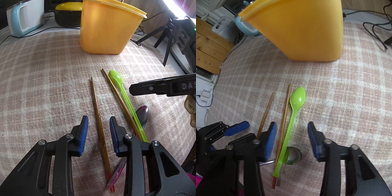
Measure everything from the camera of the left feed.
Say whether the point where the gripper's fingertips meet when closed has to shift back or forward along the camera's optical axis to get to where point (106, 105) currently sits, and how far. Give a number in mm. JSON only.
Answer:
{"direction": "forward", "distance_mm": 31}

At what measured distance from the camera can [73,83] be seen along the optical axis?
0.166m

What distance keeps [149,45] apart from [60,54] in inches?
15.21

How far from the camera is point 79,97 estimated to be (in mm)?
158

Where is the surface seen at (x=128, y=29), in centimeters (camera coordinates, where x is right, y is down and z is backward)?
(6.7, -14.8, -15.3)

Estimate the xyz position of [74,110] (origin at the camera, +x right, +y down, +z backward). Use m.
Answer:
(-0.037, 0.021, -0.146)

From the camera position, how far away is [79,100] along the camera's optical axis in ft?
0.508

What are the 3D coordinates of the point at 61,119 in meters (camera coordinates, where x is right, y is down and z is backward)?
(-0.057, 0.033, -0.135)

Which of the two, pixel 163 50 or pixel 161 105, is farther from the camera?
pixel 163 50

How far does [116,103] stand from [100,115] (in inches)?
1.57

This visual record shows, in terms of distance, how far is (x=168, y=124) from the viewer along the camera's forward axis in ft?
0.579

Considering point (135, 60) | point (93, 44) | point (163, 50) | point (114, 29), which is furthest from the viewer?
point (163, 50)

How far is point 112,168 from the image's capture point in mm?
117

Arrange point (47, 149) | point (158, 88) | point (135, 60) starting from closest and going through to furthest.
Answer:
1. point (47, 149)
2. point (158, 88)
3. point (135, 60)

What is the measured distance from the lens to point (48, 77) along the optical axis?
15.9cm

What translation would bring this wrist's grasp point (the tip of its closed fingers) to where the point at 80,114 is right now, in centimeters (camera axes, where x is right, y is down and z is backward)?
(-2.9, -0.5, -1.4)

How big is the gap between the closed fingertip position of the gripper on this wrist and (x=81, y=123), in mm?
36

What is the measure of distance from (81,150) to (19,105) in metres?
0.140

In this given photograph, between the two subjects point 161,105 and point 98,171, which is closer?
point 98,171

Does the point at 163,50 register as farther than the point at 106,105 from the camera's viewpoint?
Yes

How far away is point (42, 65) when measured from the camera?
0.546 feet

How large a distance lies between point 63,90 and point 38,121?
0.068m

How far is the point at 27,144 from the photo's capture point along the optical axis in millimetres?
102

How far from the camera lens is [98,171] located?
111 millimetres

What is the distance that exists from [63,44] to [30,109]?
18.5 centimetres

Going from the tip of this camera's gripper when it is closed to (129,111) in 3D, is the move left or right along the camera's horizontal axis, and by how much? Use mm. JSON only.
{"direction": "right", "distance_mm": 59}

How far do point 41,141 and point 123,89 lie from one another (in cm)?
16.3
